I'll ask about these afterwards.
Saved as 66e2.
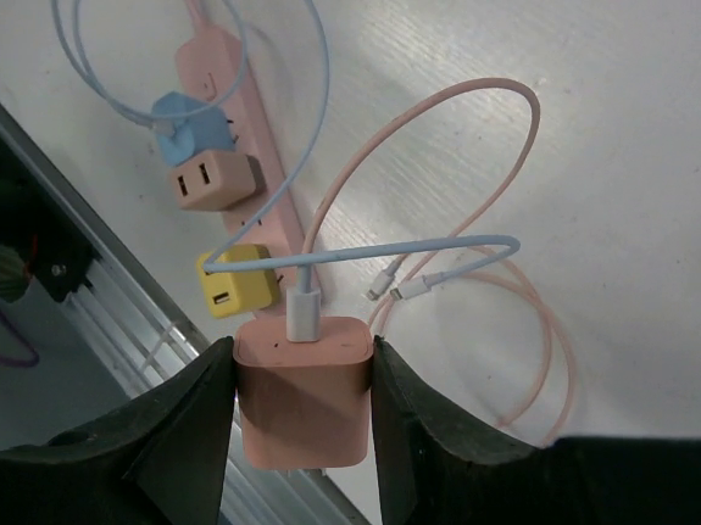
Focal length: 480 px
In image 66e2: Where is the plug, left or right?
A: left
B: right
A
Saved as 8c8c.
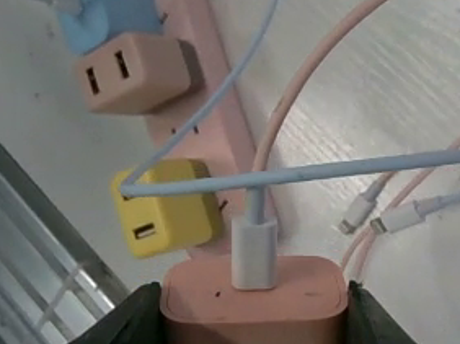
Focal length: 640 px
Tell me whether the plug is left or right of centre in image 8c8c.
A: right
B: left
B
